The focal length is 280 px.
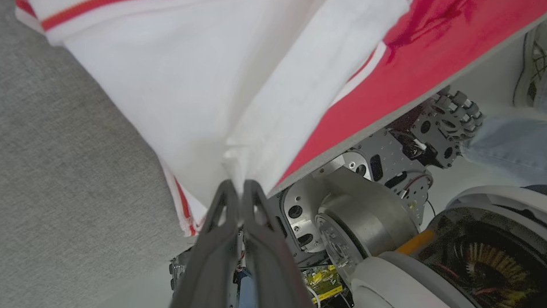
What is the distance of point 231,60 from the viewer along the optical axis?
0.14 meters

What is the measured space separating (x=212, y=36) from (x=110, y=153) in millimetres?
85

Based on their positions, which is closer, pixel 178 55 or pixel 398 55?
pixel 178 55

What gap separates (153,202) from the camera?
0.18 m

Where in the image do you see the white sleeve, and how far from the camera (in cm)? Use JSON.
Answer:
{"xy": [224, 79], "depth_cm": 14.4}

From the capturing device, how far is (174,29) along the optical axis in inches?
5.11

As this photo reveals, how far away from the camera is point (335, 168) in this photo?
440mm

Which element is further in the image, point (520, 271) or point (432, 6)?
point (520, 271)

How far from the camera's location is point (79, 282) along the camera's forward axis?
17.2cm

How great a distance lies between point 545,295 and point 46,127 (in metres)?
0.37

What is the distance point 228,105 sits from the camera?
14.3 centimetres

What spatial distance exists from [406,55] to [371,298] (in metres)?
0.22

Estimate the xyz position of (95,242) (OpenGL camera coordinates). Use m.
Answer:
(-0.113, -0.056, -0.167)

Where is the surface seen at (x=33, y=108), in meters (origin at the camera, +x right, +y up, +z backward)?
(-0.115, 0.022, -0.124)

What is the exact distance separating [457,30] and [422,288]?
0.693 feet

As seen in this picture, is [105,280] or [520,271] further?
[520,271]

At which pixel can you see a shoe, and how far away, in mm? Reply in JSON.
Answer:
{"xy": [536, 62], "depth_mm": 694}

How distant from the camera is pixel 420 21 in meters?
0.21

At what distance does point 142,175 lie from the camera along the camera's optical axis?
6.53 inches
